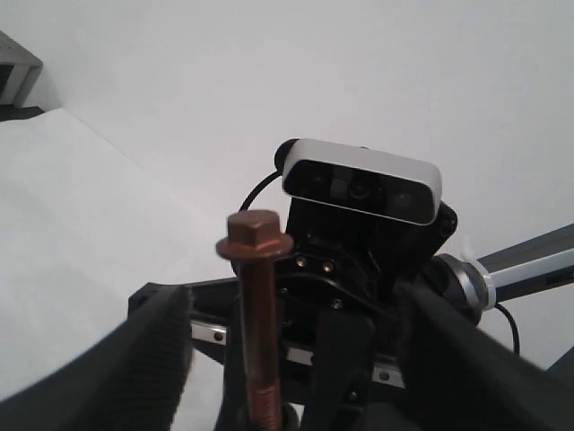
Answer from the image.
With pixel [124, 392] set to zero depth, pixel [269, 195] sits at 652mm.
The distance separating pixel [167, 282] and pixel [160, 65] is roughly 348mm.
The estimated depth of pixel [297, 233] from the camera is 218mm.
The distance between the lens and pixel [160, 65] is 694mm.
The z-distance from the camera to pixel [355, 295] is 187mm.
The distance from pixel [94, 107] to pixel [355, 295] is 670mm.
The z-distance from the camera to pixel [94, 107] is 730mm.
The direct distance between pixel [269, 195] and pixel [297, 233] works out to 512mm.
